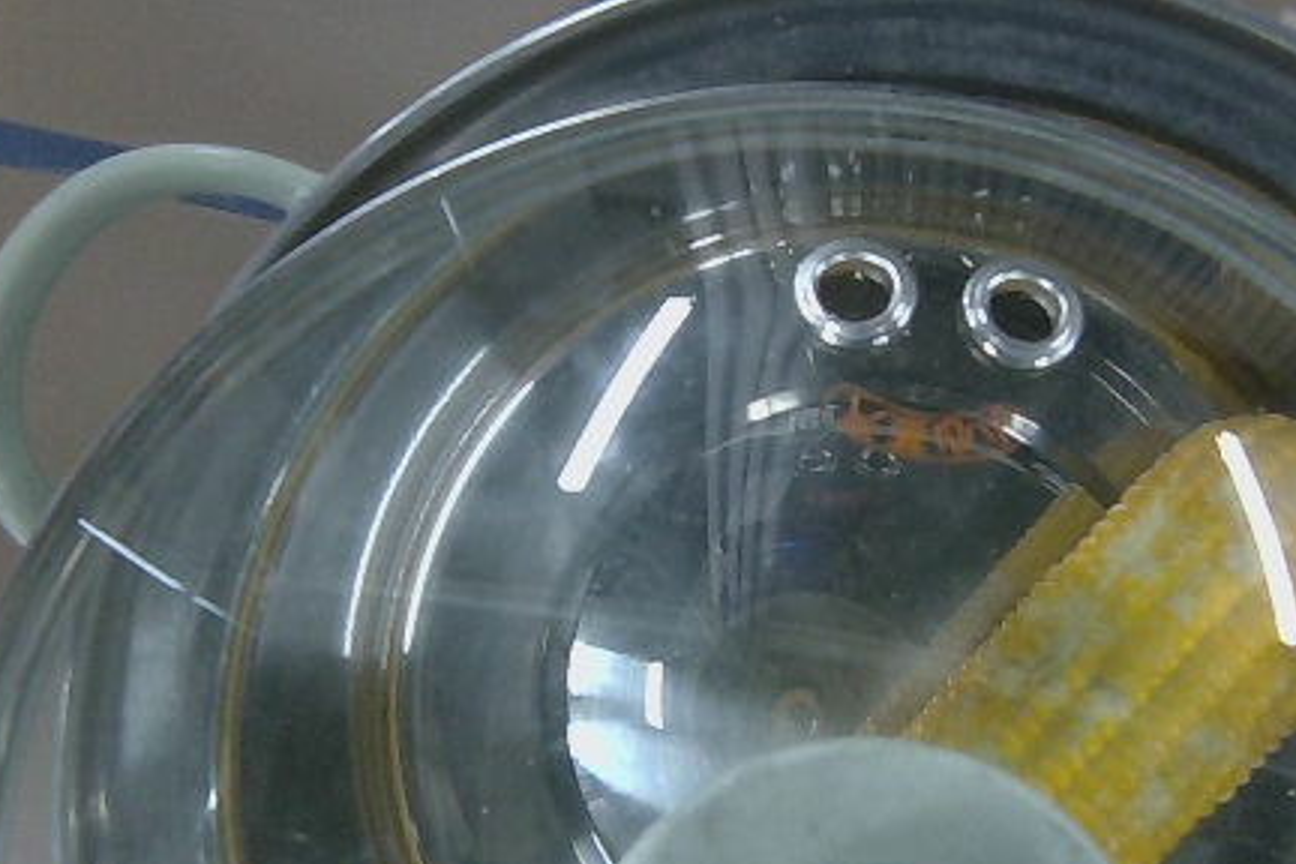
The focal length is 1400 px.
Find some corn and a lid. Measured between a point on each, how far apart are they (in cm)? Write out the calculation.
Corn: pixel (1213, 607), depth: about 24.8 cm
Lid: pixel (694, 433), depth: about 25.8 cm
Gap across the image: about 9.8 cm
Depth gap = 25.8 - 24.8 = 1.0 cm
Straight-line distance = sqrt(gap across the image^2 + depth gap^2) = sqrt(9.8^2 + 1.0^2) = 9.9 cm
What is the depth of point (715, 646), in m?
0.277
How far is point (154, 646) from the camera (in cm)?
21.2
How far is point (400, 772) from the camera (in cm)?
26.1
